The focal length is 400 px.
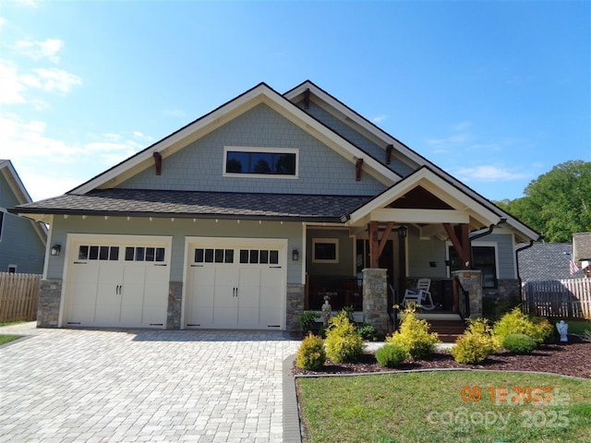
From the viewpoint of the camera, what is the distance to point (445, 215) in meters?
10.9

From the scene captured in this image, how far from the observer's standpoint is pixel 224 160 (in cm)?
1373

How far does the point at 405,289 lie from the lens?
1441 centimetres

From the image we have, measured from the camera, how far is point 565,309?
1678 centimetres

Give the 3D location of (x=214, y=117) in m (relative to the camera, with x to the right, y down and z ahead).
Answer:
(-2.73, -3.51, 13.52)

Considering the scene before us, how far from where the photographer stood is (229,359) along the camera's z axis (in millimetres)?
8102

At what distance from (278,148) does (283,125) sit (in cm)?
82

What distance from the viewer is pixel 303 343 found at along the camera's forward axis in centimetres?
733

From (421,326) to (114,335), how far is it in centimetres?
781

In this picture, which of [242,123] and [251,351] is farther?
[242,123]

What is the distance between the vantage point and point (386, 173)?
13.5m

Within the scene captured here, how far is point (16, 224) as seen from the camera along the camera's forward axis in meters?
20.9

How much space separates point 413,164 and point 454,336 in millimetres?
7773

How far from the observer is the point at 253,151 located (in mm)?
13844

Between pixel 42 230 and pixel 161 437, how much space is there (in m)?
22.6

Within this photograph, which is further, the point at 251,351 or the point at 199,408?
the point at 251,351

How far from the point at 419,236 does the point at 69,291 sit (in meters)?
11.9

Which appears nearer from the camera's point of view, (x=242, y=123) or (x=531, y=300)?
(x=242, y=123)

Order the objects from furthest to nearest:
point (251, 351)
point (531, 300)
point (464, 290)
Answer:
1. point (531, 300)
2. point (464, 290)
3. point (251, 351)

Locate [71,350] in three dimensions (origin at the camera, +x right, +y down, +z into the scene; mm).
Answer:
(-4891, 2814, 8742)

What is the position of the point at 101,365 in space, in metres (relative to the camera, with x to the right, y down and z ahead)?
(-3.66, 2.70, 7.54)

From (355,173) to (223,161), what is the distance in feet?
15.0

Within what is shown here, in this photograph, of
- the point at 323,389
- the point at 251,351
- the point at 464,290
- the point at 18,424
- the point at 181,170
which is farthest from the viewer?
the point at 181,170
